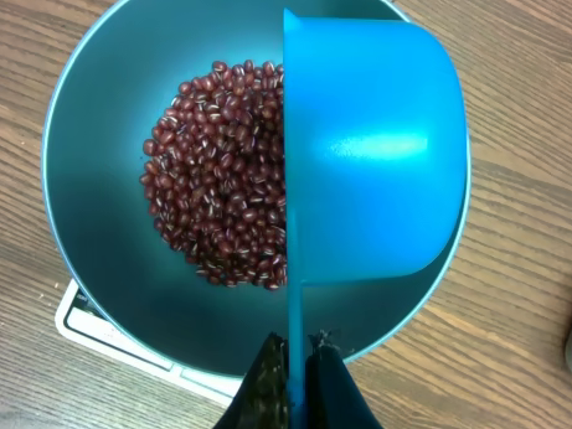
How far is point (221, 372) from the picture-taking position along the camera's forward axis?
0.523 feet

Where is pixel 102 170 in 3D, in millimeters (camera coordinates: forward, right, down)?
(182, -81, -19)

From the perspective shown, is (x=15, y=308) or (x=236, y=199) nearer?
(x=236, y=199)

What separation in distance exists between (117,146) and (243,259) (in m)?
0.081

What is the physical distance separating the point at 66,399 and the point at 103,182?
158mm

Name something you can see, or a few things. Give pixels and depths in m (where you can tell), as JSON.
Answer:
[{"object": "bowl", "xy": [77, 139], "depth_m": 0.164}, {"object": "blue scoop", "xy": [374, 164]}]

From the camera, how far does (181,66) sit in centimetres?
19.9

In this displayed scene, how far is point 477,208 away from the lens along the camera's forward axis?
10.77 inches

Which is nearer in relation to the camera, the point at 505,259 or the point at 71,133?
the point at 71,133

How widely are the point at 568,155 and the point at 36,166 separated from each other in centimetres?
35.5

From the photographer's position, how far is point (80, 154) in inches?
6.56

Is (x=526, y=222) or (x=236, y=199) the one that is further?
(x=526, y=222)

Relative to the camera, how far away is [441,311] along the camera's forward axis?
275 millimetres

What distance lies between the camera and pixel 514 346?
28.2 centimetres

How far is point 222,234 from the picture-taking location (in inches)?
7.95

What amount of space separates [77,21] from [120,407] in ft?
0.780

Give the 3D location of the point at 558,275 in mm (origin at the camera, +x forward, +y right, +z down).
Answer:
(282, 200, 45)

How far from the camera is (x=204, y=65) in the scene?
205mm
